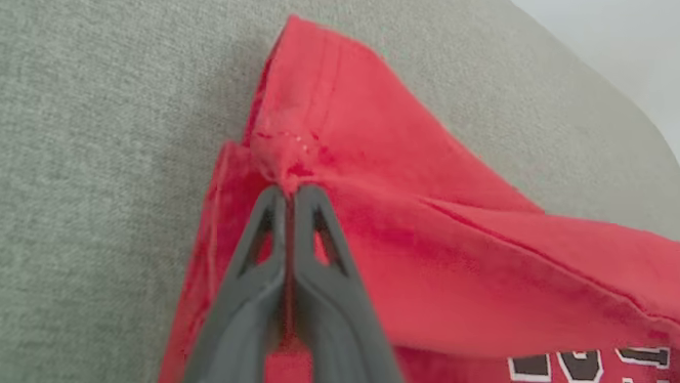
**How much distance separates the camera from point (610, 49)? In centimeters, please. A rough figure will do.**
Point (610, 49) sits about 74 centimeters away.

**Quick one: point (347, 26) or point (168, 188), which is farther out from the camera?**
Point (347, 26) is more distant.

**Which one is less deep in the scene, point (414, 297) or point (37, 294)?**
Point (37, 294) is closer to the camera.

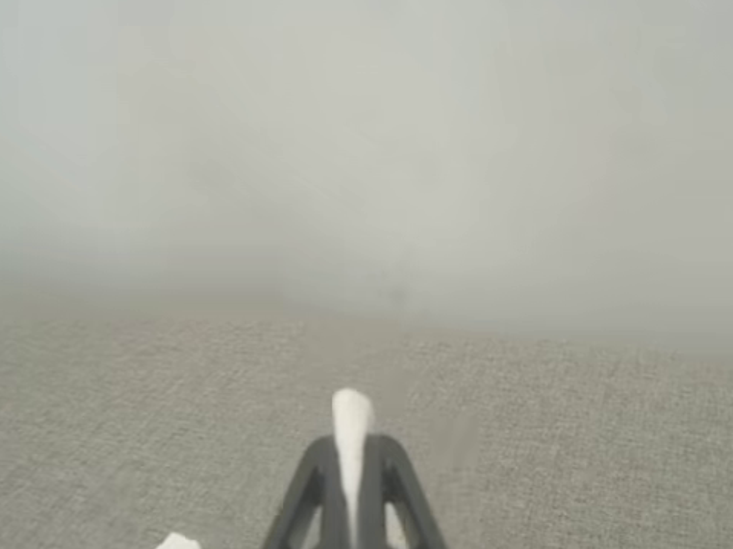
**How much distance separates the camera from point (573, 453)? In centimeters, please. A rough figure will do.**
Point (573, 453) sits about 18 centimeters away.

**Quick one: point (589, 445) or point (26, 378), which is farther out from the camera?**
Point (26, 378) is more distant.

